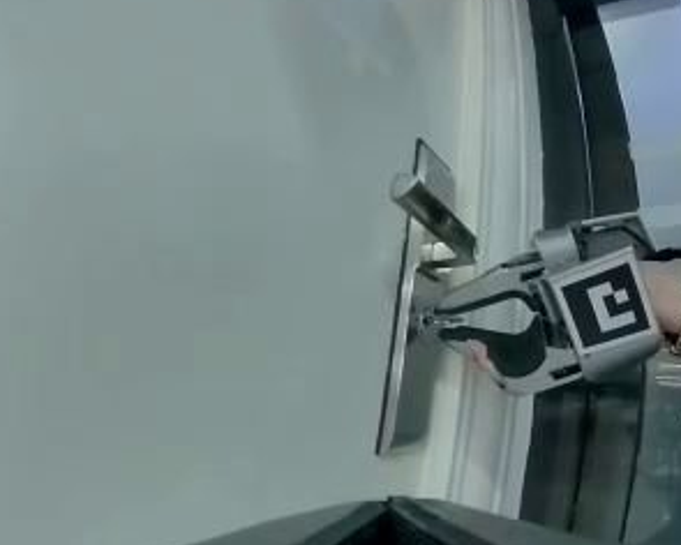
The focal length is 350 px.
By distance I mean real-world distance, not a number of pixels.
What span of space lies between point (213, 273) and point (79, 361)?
0.088 metres

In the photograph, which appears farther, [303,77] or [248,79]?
[303,77]

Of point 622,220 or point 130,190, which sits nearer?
point 130,190

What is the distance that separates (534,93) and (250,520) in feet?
2.920

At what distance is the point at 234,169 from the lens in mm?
224

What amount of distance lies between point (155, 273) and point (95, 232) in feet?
0.124

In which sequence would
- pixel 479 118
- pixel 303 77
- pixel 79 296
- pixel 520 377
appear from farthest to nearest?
pixel 479 118, pixel 303 77, pixel 520 377, pixel 79 296

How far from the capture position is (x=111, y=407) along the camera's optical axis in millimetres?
155

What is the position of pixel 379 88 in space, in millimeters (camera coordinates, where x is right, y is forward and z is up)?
(36, 339, 186)

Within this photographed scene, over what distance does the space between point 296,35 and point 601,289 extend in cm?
29.3

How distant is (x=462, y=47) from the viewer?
49.1 centimetres

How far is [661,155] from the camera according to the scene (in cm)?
58.4

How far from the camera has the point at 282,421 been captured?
0.225m

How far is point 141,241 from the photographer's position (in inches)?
7.08

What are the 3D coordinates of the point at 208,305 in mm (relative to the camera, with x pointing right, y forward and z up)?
(-78, 203, -18)

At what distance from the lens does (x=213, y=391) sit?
0.641ft

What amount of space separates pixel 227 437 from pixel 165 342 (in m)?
0.070

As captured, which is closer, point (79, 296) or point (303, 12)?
point (79, 296)

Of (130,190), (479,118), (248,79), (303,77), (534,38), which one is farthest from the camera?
(534,38)

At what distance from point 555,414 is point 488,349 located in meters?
0.410

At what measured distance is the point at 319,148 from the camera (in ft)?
0.907

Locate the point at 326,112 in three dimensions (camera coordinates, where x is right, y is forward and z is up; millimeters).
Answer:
(-13, 286, 134)

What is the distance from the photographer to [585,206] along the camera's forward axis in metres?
0.606
